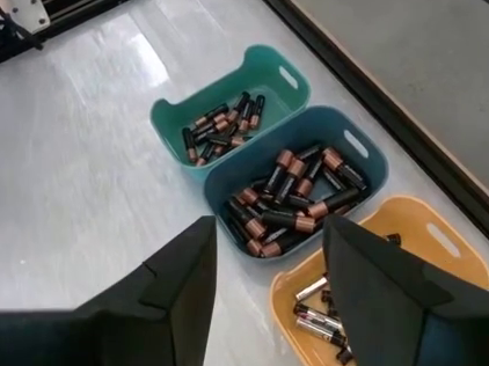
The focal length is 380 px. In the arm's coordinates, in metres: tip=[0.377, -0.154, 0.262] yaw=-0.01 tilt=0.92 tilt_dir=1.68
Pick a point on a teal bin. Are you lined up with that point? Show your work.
Teal bin: pixel (233, 96)
Spot straight below the gripper: (293, 335)
Offset right in the picture ≈ -0.051 m
Offset up in the picture ≈ 0.265 m
Picture right, in the arm's axes = (cos(yaw), sin(yaw)) = (cos(-0.01), sin(-0.01)) = (1.000, -0.010)
Picture up, in the arm's axes = (-sin(yaw), cos(yaw)) = (0.010, 1.000)
Move = offset right · picture right + offset up · picture up = -0.051 · (1.000, -0.010) + 0.265 · (0.010, 1.000) = (-0.048, 0.266) m
Target = tip + move = (0.377, -0.154) + (-0.048, 0.266) = (0.329, 0.112) m
Distance to move = √((-0.048)² + 0.266²) = 0.270 m
Lined up (within 0.02 m)? 0.270 ≥ 0.02, so no
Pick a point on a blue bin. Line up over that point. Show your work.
Blue bin: pixel (330, 149)
Spot straight below the gripper: (293, 335)
Offset right in the picture ≈ 0.050 m
Offset up in the picture ≈ 0.176 m
Picture right, in the arm's axes = (cos(yaw), sin(yaw)) = (cos(-0.01), sin(-0.01)) = (1.000, -0.010)
Picture up, in the arm's axes = (-sin(yaw), cos(yaw)) = (0.010, 1.000)
Move = offset right · picture right + offset up · picture up = 0.050 · (1.000, -0.010) + 0.176 · (0.010, 1.000) = (0.052, 0.175) m
Target = tip + move = (0.377, -0.154) + (0.052, 0.175) = (0.429, 0.021) m
Distance to move = √(0.052² + 0.175²) = 0.183 m
Lined up before the move (within 0.02 m)? 0.183 ≥ 0.02, so no
